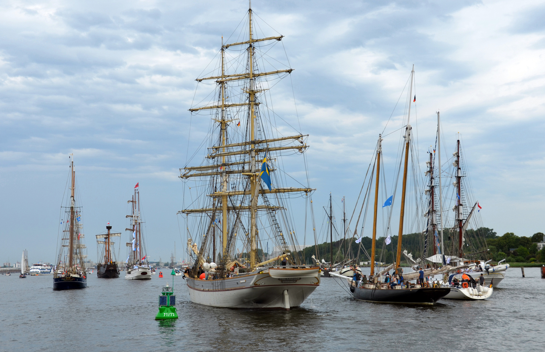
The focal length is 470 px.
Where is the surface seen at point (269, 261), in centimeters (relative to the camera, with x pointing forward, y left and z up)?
(4166, 25, -756)

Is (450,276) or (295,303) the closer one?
(295,303)

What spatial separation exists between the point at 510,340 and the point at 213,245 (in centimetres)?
3941

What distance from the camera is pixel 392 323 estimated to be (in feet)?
107

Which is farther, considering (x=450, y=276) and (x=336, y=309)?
(x=450, y=276)

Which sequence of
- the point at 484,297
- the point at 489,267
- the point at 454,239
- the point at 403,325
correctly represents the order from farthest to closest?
the point at 454,239 > the point at 489,267 > the point at 484,297 > the point at 403,325

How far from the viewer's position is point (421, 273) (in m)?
41.9

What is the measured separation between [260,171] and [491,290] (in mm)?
26529

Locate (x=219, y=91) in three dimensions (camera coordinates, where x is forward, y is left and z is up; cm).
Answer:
(6595, 734, 1185)

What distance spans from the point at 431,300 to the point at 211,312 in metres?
19.1

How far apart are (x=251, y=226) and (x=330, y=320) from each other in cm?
1150

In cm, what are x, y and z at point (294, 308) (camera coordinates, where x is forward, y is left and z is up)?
(4102, -187, -1152)

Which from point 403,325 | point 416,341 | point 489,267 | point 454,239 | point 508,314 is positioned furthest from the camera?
point 454,239

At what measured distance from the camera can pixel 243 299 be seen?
39062 mm

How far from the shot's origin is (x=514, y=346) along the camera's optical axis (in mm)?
25097

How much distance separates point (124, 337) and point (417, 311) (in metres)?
22.5

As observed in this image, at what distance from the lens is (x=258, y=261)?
46.4m

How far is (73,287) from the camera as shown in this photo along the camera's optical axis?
7928 cm

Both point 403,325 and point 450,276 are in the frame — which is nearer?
point 403,325

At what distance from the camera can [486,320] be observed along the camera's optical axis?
34223 mm

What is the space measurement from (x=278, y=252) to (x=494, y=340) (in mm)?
24537

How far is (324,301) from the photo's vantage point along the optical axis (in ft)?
171

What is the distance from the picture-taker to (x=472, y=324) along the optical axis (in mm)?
32181
